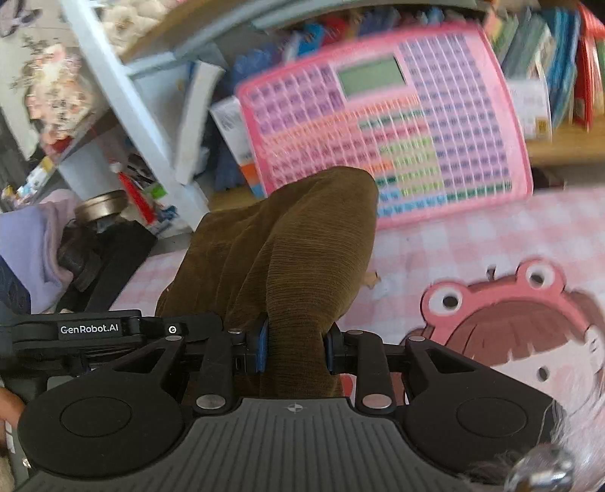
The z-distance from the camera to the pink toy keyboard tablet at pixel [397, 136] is 26.4 cm.
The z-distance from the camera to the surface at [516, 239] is 21.0 cm.
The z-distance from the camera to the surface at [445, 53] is 21.6 cm.
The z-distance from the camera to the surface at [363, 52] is 24.6 cm.
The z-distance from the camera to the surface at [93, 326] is 12.4 cm.
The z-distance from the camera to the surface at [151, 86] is 35.2 cm.
